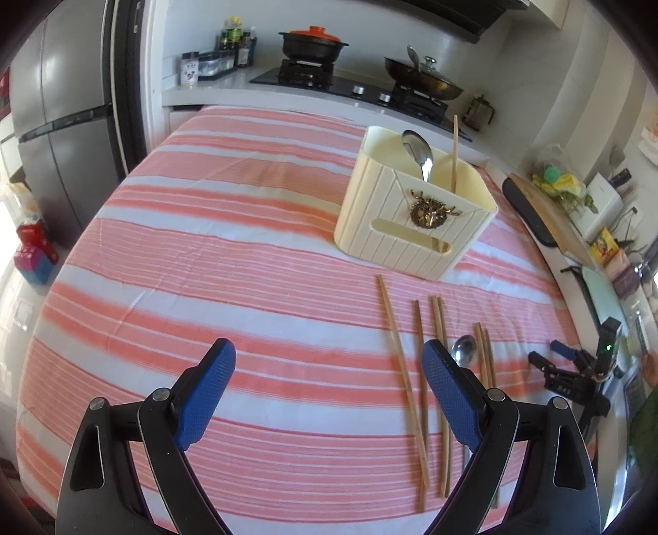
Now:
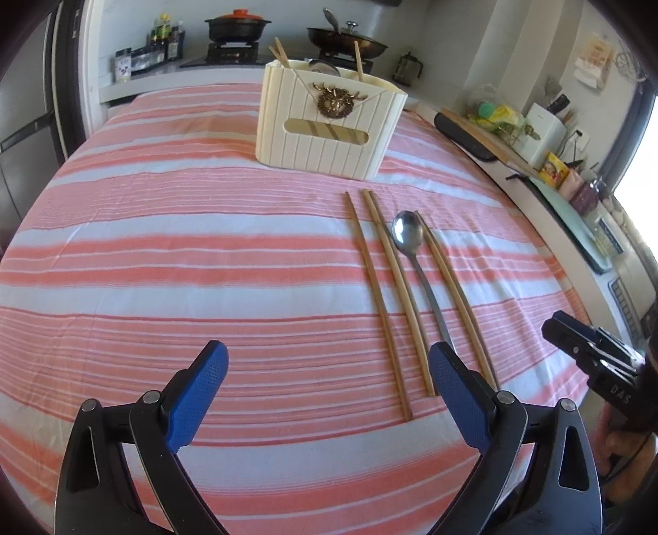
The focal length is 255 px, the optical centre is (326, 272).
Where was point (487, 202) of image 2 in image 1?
[538, 298]
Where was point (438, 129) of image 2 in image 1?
[505, 195]
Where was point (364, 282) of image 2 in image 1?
[418, 404]
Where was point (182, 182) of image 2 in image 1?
[257, 263]
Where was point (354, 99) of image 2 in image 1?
[448, 213]
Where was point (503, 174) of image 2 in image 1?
[559, 265]
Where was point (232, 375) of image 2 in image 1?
[302, 476]
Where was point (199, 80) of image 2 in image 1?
[271, 103]
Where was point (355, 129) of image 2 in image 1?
[440, 239]
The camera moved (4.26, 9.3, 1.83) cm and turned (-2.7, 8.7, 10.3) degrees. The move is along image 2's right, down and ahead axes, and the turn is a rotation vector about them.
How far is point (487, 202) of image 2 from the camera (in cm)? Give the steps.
In image 1: (538, 298)
Lens distortion: too large to triangulate
Depth ≈ 38.5 cm
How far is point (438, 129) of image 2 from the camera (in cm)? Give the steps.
In image 1: (505, 195)
Lens distortion: too large to triangulate
Depth ≈ 60.8 cm
